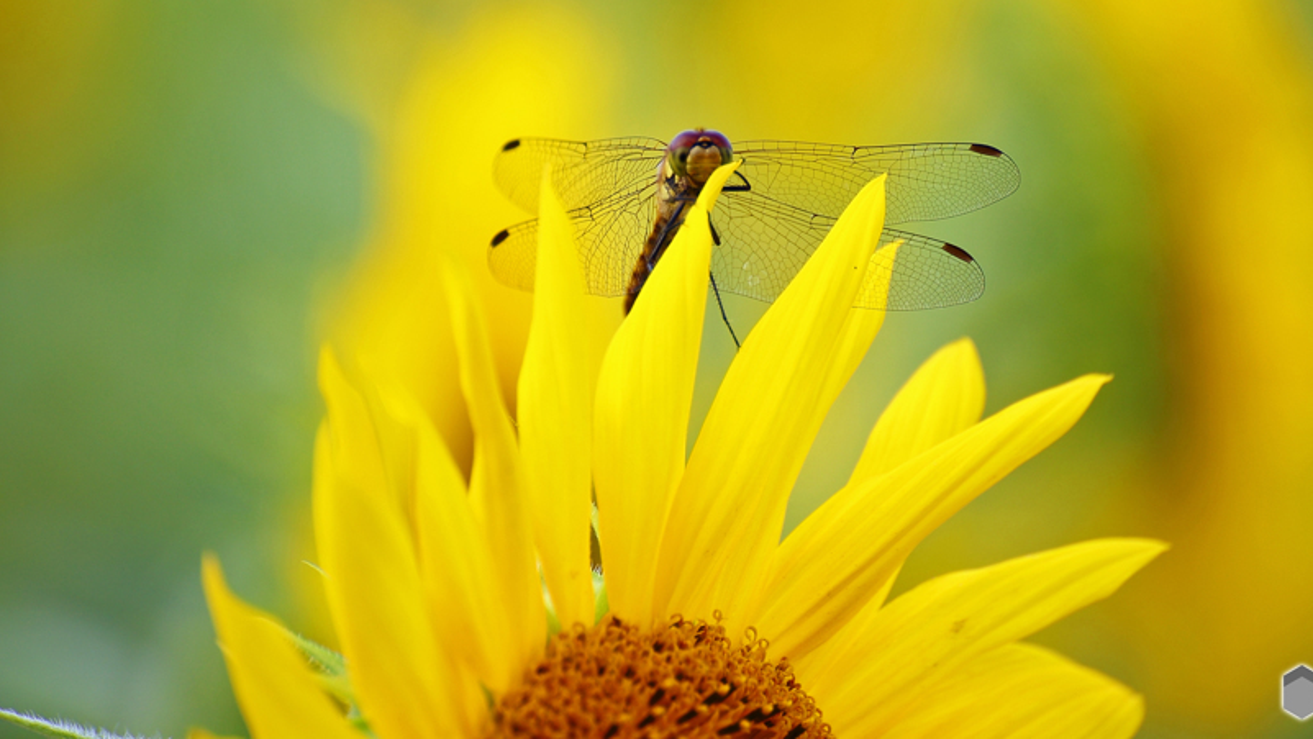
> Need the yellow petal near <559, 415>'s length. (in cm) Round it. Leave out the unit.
5
